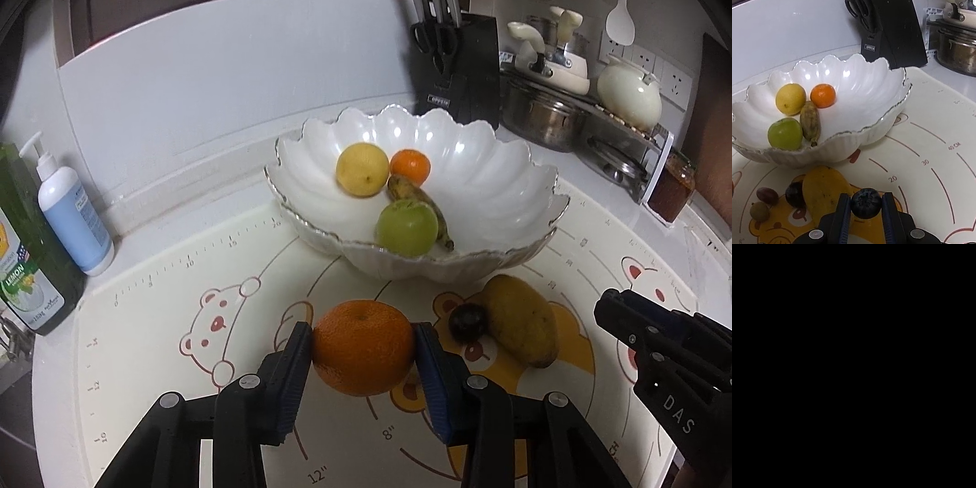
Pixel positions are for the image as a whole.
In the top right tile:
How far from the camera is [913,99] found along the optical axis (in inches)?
13.54

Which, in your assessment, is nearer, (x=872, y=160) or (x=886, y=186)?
(x=886, y=186)

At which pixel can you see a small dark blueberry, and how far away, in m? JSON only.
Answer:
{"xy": [866, 203], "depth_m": 0.110}

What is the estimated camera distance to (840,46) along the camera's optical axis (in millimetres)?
476

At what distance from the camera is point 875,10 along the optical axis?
0.340 meters

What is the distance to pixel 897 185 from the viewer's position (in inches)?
7.79

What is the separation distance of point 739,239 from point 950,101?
402mm

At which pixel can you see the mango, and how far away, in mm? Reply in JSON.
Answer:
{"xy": [823, 189], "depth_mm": 164}

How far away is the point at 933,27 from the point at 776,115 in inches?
19.35

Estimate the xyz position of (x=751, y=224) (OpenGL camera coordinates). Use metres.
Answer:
(-0.122, -0.113, -0.170)

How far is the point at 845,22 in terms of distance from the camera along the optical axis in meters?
0.445

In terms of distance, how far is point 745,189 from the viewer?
0.701ft

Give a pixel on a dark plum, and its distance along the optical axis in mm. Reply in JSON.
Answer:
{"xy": [795, 195], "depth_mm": 178}

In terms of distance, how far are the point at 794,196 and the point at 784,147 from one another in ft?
0.231

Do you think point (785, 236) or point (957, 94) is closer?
point (785, 236)

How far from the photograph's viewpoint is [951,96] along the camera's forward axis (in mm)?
347

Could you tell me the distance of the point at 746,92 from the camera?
1.008 ft

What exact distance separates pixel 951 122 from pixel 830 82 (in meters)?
0.240

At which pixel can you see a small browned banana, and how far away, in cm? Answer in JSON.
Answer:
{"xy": [810, 122], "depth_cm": 26.0}

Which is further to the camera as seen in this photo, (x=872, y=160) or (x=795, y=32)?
(x=795, y=32)

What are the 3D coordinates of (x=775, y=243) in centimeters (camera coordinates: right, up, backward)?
(-8.5, -12.2, -15.2)
